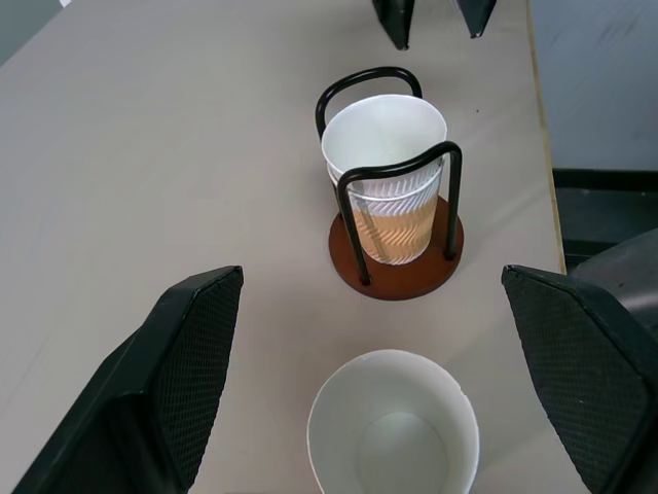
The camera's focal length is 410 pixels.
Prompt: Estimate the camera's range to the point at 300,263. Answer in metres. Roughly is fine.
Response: 0.33 metres

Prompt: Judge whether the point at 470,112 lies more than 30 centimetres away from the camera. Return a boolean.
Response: True

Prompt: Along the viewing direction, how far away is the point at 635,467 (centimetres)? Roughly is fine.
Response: 6 centimetres

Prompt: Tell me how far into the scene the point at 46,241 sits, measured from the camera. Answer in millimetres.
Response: 398 millimetres

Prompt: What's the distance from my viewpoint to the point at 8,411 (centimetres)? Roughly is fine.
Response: 31 centimetres

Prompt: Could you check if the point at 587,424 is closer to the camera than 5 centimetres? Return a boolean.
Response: False

